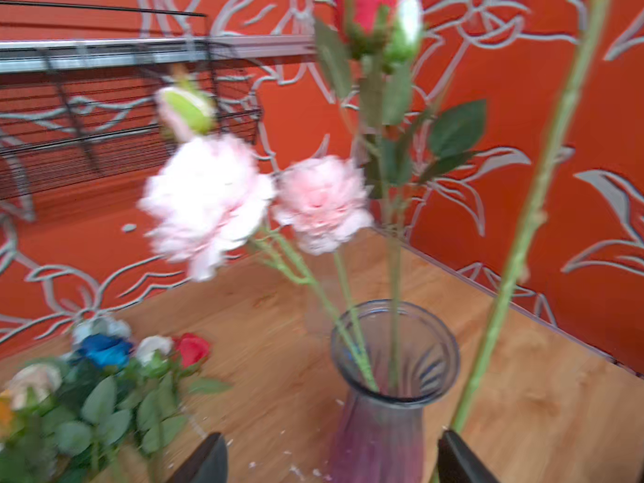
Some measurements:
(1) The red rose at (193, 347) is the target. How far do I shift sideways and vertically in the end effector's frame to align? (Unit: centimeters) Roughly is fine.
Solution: 20cm to the left / 23cm down
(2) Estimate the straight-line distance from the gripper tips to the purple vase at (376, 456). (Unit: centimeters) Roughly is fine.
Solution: ~22cm
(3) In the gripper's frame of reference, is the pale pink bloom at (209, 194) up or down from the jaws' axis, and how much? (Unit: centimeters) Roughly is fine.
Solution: 5cm up
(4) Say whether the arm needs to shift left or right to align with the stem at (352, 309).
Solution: Right
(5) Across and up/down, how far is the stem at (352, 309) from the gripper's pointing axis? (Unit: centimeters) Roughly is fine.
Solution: 2cm to the right / 6cm down
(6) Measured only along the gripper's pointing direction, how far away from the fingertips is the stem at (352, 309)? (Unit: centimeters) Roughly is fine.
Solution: ~16cm
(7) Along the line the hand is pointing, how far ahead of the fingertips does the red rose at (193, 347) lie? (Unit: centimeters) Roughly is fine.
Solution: ~32cm
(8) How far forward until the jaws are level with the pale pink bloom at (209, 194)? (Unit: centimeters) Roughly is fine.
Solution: ~9cm
